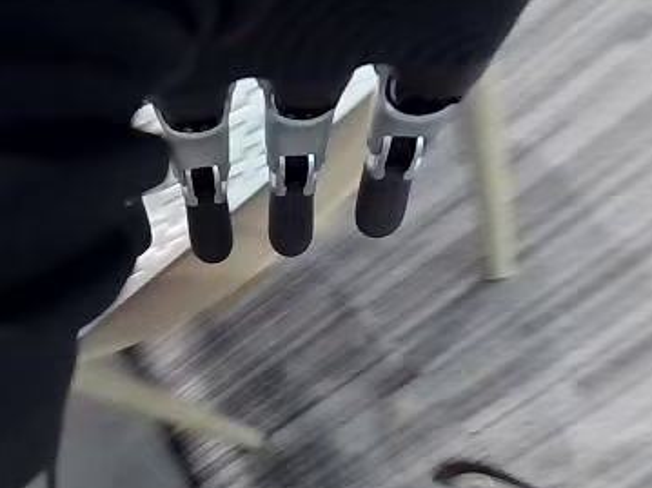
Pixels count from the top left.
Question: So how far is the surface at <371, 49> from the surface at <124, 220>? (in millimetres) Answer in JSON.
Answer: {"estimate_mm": 44}

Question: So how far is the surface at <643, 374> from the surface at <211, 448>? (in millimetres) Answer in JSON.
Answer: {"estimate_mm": 430}

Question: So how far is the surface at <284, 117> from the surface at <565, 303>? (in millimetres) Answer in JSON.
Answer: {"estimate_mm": 575}

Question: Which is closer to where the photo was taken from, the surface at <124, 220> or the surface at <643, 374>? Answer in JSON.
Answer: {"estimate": "surface at <124, 220>"}

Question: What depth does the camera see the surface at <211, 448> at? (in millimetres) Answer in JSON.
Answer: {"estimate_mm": 614}

